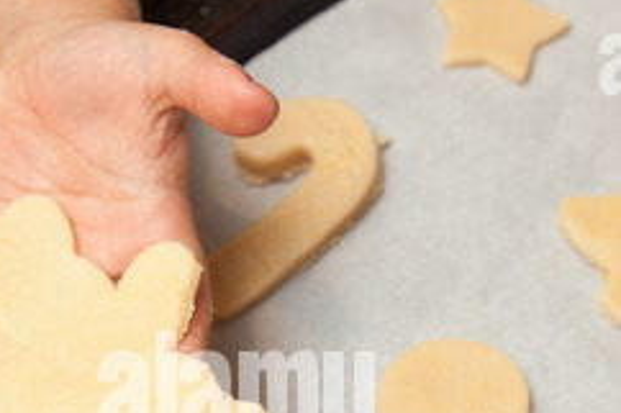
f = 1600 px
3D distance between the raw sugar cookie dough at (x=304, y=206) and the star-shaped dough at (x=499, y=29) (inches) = 3.4
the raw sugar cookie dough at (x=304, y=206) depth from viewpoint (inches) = 18.7
